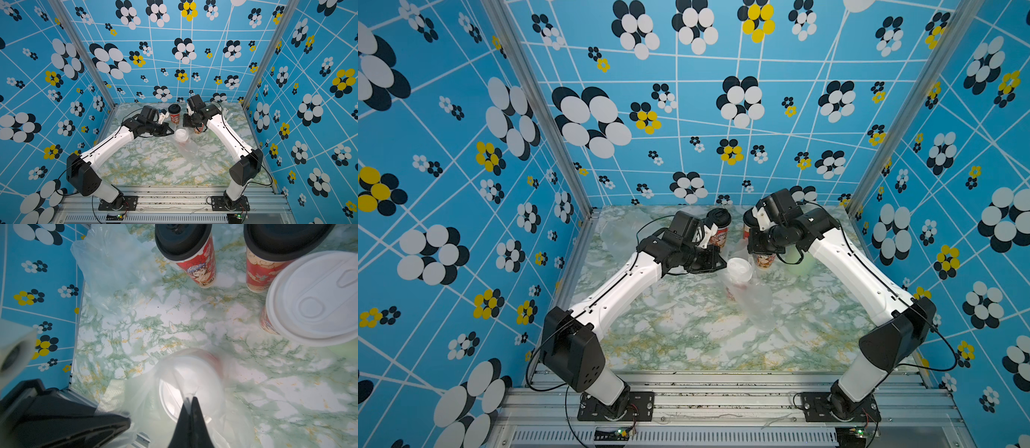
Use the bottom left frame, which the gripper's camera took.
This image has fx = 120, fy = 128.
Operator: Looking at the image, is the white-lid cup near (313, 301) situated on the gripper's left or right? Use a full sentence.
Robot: To bring the tool in line with the white-lid cup near (313, 301), nudge it right.
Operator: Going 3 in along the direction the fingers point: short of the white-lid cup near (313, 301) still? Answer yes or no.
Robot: No.
